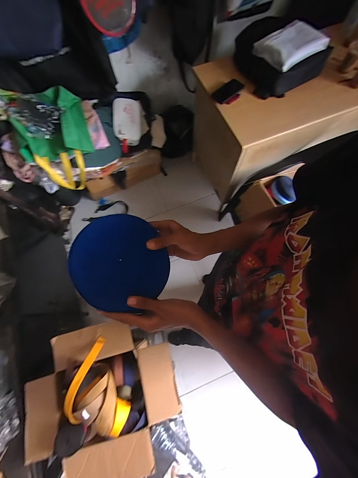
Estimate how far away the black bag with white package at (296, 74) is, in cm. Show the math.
Edge pixels: (257, 96), (329, 45)
Real size ≈ 43.7 cm
Size in pixels = sqrt((329 - 257)^2 + (96 - 45)^2) = 88 px
Focal length ≈ 200 px
Depth = focal length * real size / size in pixels = 200 * 43.7 / 88 = 99.3 cm
